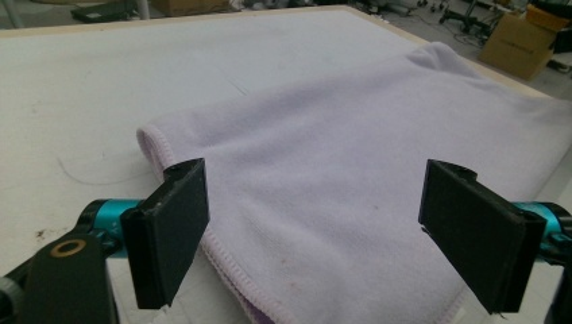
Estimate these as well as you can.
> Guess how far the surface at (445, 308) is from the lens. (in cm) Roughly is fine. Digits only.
14
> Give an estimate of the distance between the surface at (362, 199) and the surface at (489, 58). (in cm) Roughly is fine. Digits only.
280
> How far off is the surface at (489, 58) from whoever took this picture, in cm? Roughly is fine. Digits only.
233
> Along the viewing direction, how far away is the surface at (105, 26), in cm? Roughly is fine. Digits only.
33
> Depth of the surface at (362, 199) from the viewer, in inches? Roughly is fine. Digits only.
7
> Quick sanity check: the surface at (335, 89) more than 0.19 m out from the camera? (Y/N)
Y
